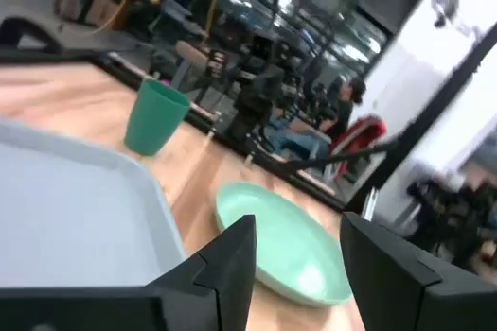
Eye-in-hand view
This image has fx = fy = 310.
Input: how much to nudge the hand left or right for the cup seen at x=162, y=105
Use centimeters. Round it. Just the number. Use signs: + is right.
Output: -16
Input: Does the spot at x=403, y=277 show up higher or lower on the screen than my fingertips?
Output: Lower.
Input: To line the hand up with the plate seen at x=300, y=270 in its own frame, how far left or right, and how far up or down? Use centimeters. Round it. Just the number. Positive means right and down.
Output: +4, +23
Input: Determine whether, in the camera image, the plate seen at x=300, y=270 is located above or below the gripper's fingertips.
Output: Below.
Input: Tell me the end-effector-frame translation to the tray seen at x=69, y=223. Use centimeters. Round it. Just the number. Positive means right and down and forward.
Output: -20, +9, +16
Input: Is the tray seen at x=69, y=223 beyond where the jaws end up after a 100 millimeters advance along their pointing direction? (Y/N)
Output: Y.
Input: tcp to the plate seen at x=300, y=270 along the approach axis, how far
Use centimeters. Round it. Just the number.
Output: 28
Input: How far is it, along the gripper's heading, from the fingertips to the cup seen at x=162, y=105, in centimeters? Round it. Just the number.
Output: 35
